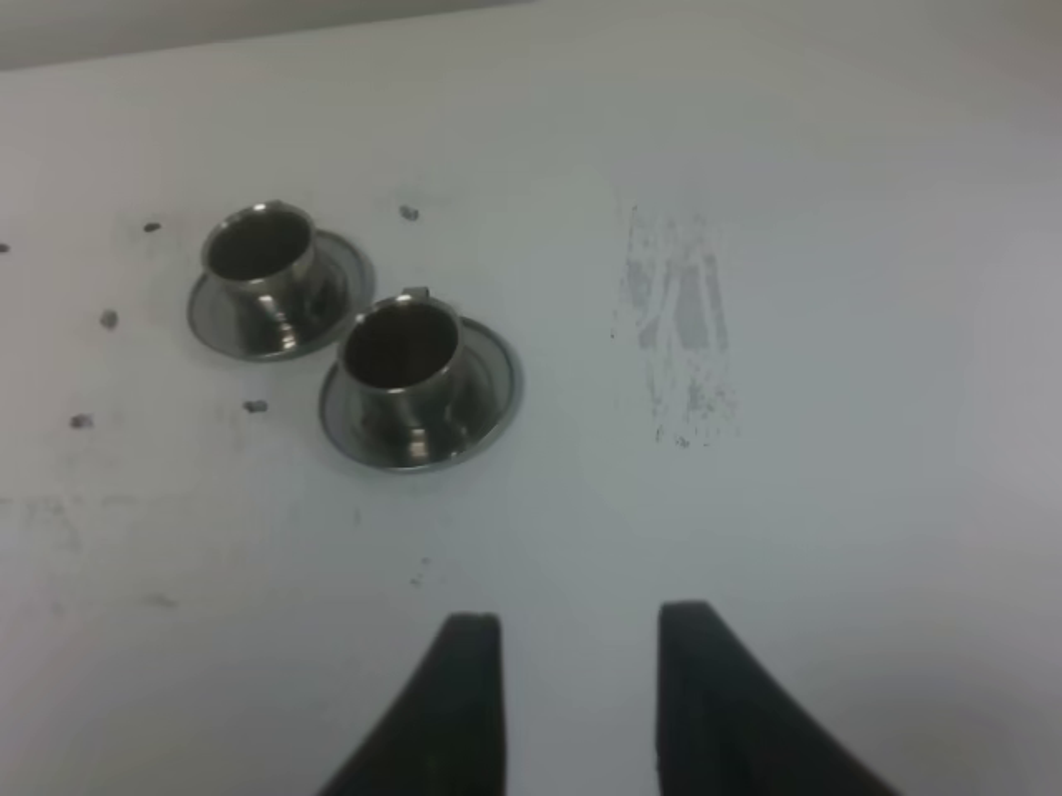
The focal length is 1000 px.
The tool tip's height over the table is 25.3cm.
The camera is 36.5cm above the table.
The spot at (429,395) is 3.4cm above the table.
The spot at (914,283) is 0.0cm above the table.
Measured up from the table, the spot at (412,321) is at 3.7cm.
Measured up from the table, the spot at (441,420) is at 1.6cm.
